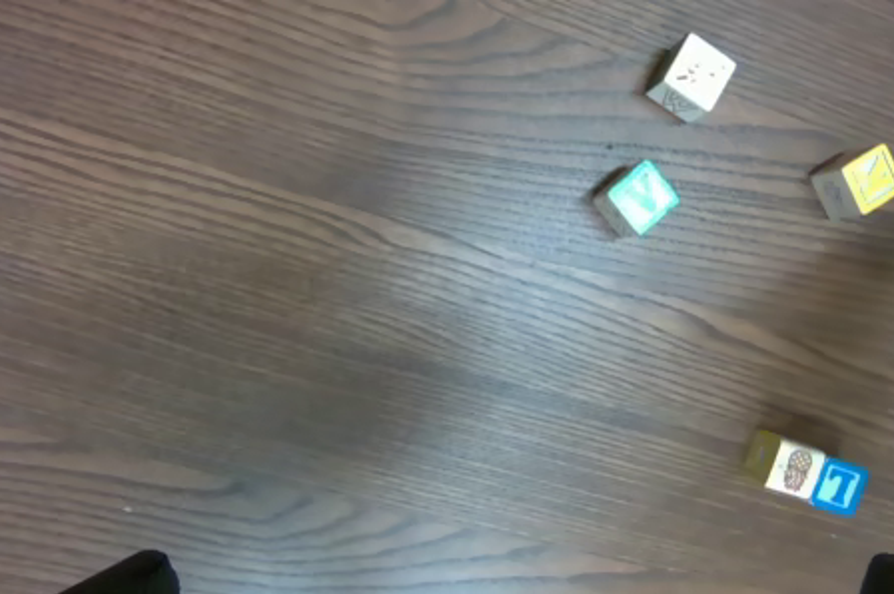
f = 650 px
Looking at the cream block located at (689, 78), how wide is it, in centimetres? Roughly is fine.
3
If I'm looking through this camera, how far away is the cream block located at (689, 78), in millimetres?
337
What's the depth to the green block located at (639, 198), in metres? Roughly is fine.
0.34
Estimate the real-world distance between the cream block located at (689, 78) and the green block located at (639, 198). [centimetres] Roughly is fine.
7
